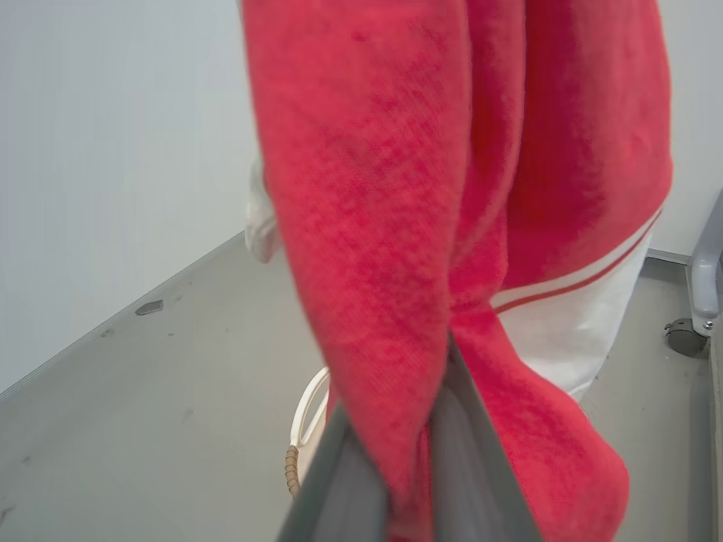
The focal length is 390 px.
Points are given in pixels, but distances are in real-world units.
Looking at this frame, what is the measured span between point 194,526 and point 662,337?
796 mm

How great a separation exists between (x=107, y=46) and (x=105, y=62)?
0.024m

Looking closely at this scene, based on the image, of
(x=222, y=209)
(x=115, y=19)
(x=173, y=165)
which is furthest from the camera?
(x=222, y=209)

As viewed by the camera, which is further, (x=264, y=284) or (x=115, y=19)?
(x=264, y=284)

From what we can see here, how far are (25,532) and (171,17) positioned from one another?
82.1cm

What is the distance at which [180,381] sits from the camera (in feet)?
2.364

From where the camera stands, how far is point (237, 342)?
77.8 cm

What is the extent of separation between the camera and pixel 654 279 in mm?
755

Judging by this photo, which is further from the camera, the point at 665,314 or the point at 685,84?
the point at 665,314

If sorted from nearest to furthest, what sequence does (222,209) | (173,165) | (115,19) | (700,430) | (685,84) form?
(700,430) → (685,84) → (115,19) → (173,165) → (222,209)

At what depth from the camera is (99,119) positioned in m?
0.641

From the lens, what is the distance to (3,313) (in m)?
0.611

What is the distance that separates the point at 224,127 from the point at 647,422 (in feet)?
3.061

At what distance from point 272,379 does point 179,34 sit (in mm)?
639

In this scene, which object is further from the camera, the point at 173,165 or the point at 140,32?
the point at 173,165

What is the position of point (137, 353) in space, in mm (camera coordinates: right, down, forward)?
(-441, 163, 793)

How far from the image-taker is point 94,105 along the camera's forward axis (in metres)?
0.631

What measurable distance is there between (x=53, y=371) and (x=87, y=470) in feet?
0.915

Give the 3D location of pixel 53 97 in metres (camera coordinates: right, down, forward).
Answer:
(-0.451, -0.254, 0.585)

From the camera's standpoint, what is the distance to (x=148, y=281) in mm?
788

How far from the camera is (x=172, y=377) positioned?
2.393ft

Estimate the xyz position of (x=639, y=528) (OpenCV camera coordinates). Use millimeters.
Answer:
(334, 312, 425)

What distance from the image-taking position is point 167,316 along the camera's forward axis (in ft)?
2.862
